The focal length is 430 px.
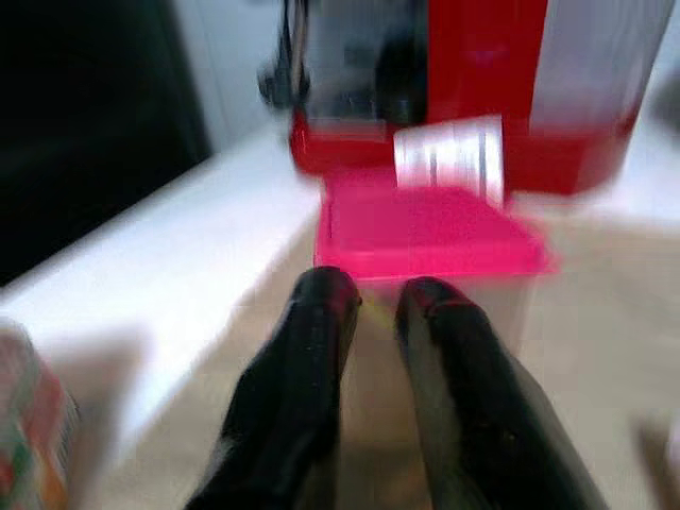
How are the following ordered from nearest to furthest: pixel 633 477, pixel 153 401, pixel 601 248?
pixel 633 477, pixel 153 401, pixel 601 248

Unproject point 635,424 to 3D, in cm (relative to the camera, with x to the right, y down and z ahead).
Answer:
(9.6, 5.5, 13.7)

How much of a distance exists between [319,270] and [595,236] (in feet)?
0.668

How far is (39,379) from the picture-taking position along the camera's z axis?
143 mm

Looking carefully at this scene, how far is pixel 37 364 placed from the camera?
145 millimetres

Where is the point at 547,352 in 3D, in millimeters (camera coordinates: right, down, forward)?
(80, 38, 163)

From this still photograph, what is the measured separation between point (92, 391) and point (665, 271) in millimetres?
260

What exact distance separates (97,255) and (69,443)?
136 millimetres

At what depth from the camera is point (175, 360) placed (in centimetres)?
17.8

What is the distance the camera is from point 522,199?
0.916ft

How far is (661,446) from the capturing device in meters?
0.131

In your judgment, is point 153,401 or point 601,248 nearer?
point 153,401

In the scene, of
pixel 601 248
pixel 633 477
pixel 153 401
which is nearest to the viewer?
pixel 633 477

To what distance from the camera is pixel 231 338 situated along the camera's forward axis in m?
0.186

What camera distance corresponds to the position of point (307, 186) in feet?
1.053

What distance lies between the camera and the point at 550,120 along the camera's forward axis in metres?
0.253

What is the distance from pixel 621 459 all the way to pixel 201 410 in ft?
0.449

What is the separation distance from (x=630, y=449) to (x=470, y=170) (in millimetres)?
180

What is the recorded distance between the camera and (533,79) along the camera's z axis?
0.245 metres

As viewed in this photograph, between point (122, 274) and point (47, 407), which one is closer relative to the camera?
point (47, 407)

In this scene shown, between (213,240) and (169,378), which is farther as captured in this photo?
(213,240)

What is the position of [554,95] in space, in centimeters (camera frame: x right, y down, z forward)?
(12.5, -9.1, 24.7)

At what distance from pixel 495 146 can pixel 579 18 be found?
7.7cm
